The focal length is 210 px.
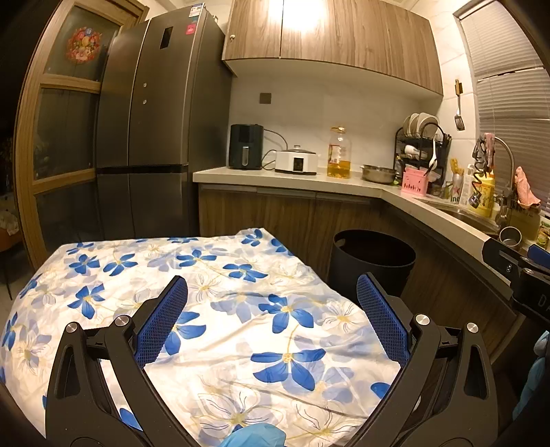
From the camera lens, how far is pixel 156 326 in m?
0.07

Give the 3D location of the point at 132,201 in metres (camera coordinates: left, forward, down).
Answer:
(0.788, 0.984, -0.100)

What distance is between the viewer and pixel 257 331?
0.981 feet

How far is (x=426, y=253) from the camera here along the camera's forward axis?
561 mm

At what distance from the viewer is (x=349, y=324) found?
1.070ft

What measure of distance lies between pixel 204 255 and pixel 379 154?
1.49 meters

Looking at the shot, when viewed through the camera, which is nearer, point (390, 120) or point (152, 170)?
point (152, 170)

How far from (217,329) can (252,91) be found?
1594 millimetres

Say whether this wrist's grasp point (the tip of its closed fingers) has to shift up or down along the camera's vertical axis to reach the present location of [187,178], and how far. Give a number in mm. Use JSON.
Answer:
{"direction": "up", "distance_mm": 238}

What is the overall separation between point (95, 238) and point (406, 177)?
6.842ft

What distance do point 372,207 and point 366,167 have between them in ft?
1.42

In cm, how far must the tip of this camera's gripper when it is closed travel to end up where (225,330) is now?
22.7

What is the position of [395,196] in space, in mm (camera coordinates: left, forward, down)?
(-534, 795, -97)

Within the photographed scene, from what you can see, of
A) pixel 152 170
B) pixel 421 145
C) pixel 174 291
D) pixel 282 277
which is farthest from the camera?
pixel 421 145

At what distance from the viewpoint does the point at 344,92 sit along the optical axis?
4.339 feet

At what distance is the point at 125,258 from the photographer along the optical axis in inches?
17.38

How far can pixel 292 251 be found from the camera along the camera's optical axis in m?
1.12

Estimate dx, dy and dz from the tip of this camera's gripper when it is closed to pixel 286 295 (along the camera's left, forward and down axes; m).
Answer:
(-0.028, 0.262, 0.116)

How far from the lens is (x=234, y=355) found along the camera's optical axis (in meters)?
0.25

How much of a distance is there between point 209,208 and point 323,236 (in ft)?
2.06

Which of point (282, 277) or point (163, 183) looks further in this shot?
point (163, 183)

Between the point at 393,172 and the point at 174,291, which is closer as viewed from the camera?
the point at 174,291

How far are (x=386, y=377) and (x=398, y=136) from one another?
165.4 cm

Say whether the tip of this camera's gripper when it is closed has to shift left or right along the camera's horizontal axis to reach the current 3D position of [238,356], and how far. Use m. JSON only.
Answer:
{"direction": "left", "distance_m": 0.049}

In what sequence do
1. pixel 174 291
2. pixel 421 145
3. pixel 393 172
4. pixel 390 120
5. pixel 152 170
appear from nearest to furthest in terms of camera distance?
pixel 174 291, pixel 152 170, pixel 421 145, pixel 393 172, pixel 390 120

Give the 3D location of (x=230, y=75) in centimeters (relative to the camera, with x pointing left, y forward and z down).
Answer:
(31.7, 128.8, -108.0)

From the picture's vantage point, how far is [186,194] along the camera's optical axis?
998mm
